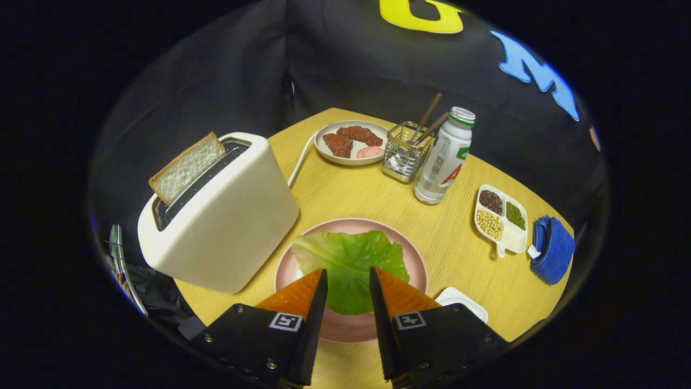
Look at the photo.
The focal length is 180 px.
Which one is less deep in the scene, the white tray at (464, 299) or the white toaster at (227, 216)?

the white toaster

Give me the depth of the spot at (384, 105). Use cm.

54.3 cm

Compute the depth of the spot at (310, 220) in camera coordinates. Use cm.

30.7 cm

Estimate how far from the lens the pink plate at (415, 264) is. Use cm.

23.1 cm

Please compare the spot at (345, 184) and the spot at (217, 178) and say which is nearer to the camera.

the spot at (217, 178)

